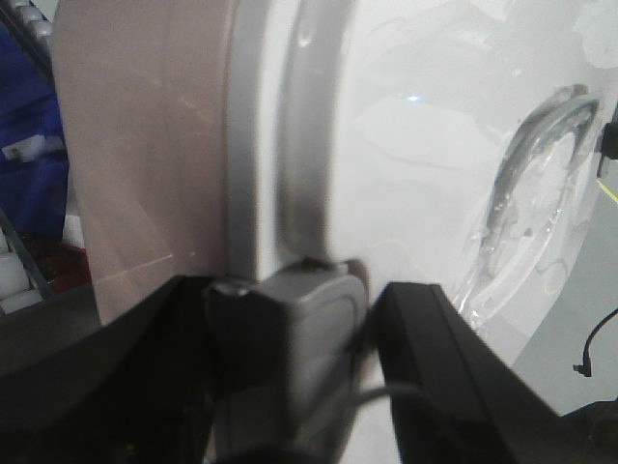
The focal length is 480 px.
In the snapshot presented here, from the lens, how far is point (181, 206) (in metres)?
0.10

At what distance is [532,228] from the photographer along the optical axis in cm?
22.0

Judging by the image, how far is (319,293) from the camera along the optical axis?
89 mm

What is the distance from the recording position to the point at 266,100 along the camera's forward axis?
82 millimetres

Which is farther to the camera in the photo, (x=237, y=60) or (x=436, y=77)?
(x=436, y=77)

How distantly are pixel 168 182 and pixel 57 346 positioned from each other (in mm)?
223

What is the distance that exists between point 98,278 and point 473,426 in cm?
12.2

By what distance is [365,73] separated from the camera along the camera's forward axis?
0.09 metres

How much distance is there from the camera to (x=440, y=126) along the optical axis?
11.7 cm

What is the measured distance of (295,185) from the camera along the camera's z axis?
0.09 meters

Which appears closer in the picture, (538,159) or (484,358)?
(484,358)

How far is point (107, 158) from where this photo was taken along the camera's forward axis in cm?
11.5

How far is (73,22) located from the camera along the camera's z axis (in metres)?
0.11

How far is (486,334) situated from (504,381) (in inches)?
7.35

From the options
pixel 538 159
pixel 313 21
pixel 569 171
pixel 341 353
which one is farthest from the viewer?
pixel 569 171

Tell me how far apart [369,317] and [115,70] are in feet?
0.26

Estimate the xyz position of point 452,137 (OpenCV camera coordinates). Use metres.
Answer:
(0.040, -0.019, 0.125)

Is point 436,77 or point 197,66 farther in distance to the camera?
point 436,77

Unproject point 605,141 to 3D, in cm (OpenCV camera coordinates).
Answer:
(17.6, -4.0, 27.4)

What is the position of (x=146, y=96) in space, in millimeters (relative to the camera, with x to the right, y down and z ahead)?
(-31, -24, 97)

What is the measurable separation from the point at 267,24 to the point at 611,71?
20.1cm

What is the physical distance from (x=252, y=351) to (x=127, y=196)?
0.166 feet

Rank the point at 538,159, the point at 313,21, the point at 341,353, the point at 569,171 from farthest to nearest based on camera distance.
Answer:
the point at 569,171
the point at 538,159
the point at 341,353
the point at 313,21
